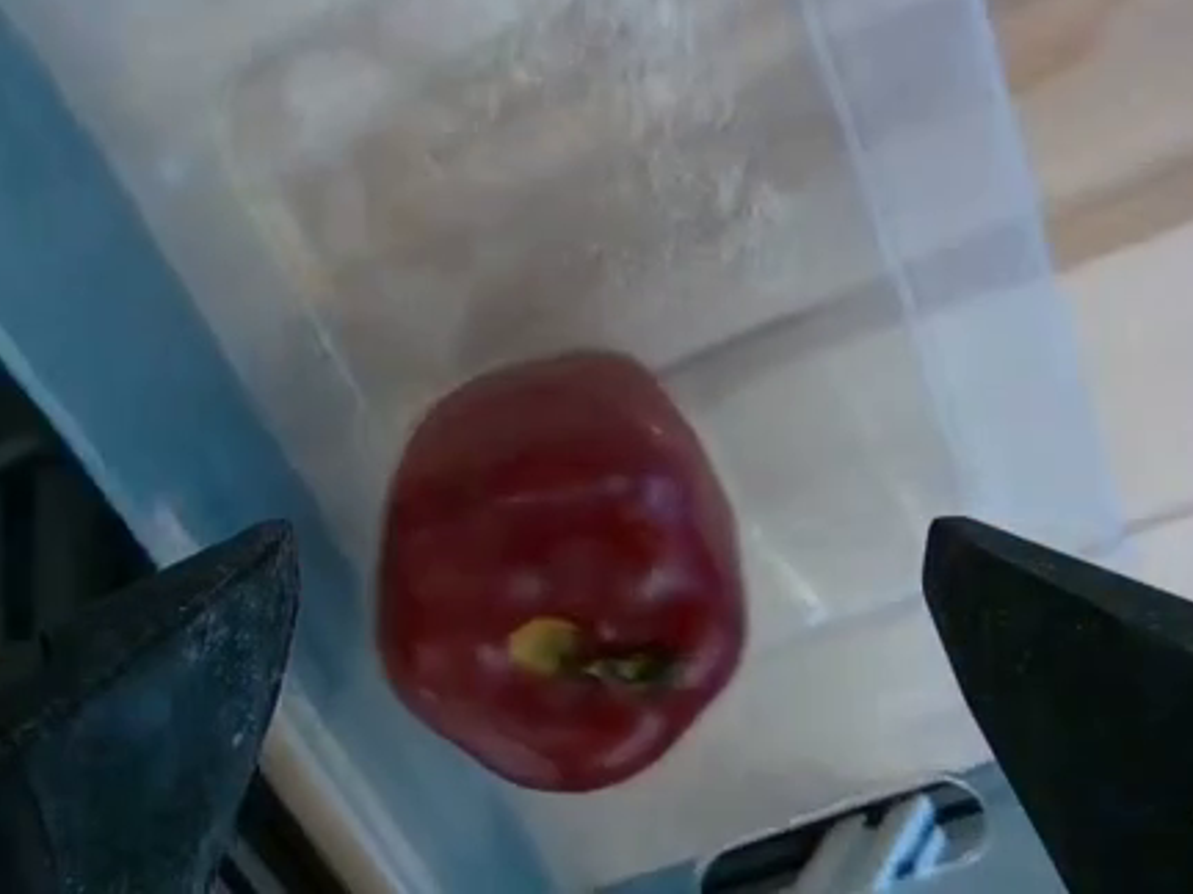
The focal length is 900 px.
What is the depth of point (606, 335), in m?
0.21
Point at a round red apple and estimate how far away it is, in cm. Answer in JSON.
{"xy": [559, 572], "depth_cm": 13.5}
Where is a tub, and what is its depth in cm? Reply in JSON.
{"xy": [468, 230], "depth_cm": 19.8}
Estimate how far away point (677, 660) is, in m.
0.14
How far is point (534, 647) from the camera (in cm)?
13.9
